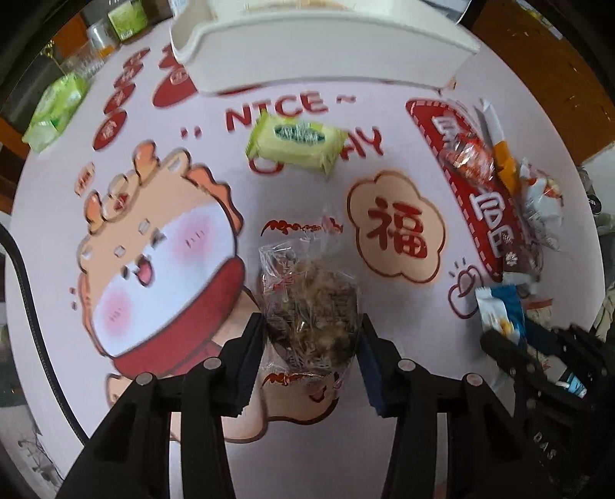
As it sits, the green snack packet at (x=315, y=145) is 17 mm tall.
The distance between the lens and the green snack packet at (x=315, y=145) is 158 mm.
